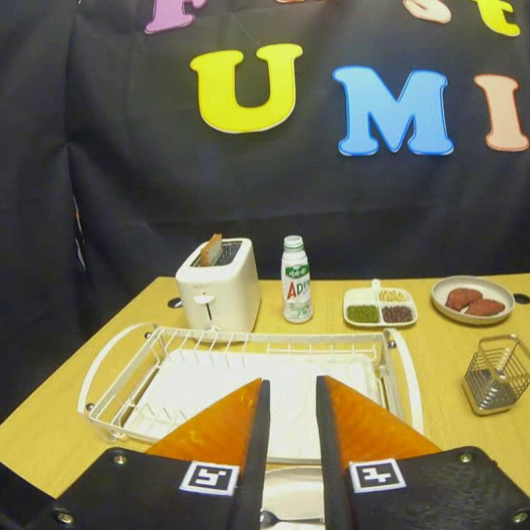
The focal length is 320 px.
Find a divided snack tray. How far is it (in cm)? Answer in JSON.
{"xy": [379, 307], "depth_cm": 64.8}
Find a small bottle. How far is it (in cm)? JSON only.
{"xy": [296, 281], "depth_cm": 59.6}
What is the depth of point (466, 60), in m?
0.72
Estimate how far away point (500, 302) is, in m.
0.59
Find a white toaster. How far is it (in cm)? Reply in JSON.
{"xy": [219, 287], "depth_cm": 52.0}
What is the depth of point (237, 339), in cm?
50.5
